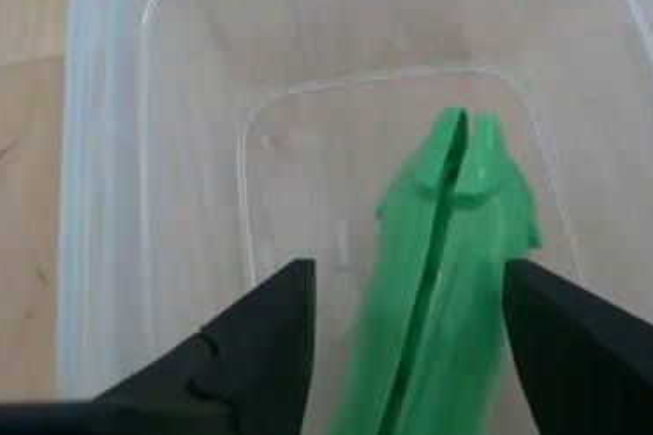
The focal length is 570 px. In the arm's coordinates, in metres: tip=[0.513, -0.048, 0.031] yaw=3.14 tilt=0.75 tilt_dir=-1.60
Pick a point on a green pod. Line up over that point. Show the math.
Green pod: at (440, 265)
Going straight down, the gripper lands at: (415, 291)
Offset right in the image ≈ 0.006 m
Offset up in the image ≈ 0.006 m
Image right, in the arm's axes = (cos(yaw), sin(yaw)) = (cos(3.14), sin(3.14)) = (-1.000, 0.002)
Image up, in the arm's axes = (-sin(yaw), cos(yaw)) = (-0.002, -1.000)
Move = offset right × image right + offset up × image up = 0.006 × (-1.000, 0.002) + 0.006 × (-0.002, -1.000) = (-0.006, -0.006) m
Goal = tip + move = (0.513, -0.048) + (-0.006, -0.006) = (0.507, -0.054) m
Distance to move = √((-0.006)² + (-0.006)²) = 0.008 m
Already lined up (within 0.02 m)? 0.008 < 0.02, so yes
